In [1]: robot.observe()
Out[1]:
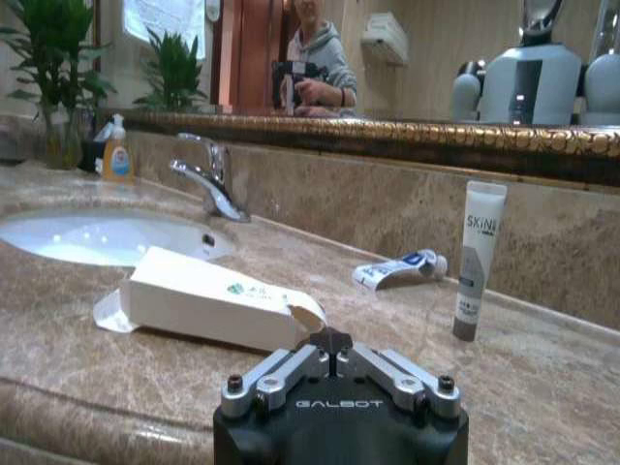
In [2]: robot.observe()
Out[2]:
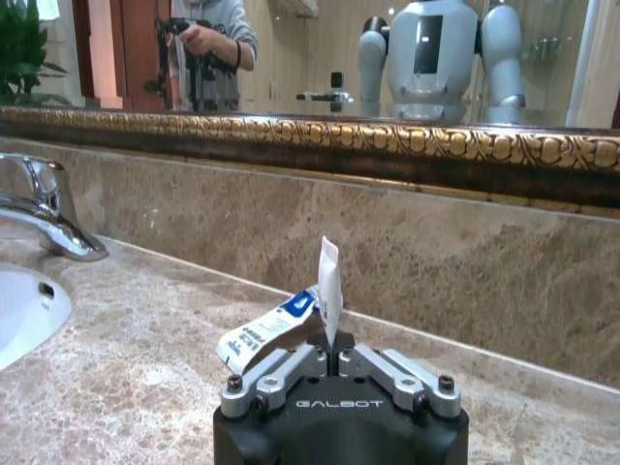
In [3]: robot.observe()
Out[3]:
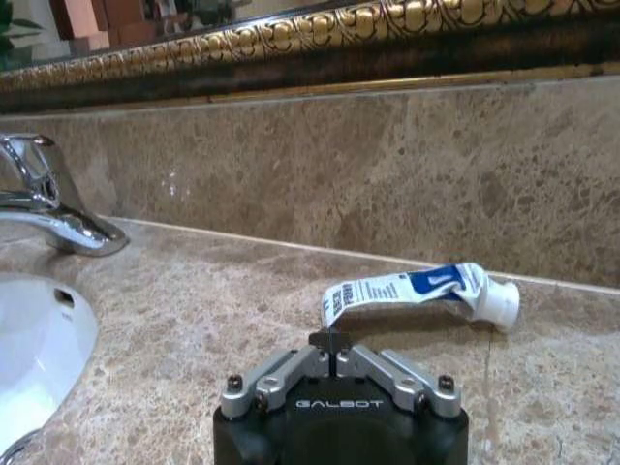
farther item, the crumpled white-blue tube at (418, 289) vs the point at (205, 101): point at (205, 101)
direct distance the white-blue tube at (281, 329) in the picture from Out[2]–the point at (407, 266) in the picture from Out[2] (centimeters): 15.4
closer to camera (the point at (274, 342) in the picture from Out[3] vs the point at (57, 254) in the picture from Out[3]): point at (274, 342) in the picture from Out[3]
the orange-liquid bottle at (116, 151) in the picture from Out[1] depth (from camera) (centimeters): 103.4
